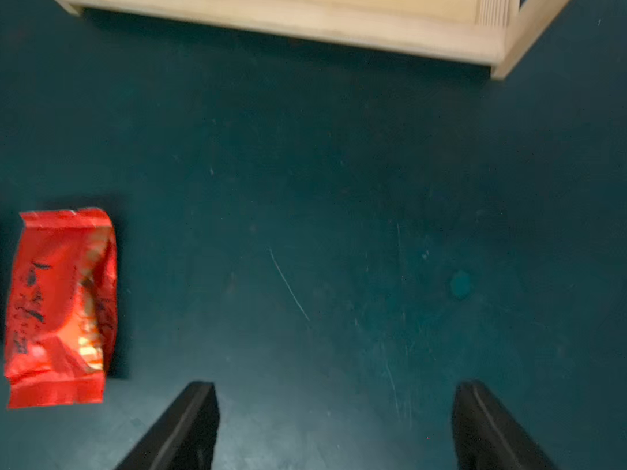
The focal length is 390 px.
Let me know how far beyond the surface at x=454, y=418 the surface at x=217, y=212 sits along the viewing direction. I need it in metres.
0.156

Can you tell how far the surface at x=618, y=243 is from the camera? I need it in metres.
0.238

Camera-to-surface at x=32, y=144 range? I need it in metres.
0.268

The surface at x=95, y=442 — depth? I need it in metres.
0.248

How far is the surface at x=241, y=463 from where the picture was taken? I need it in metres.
0.240

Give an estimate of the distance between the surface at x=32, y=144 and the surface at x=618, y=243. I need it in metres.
0.390

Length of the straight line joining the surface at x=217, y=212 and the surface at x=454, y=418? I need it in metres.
0.192

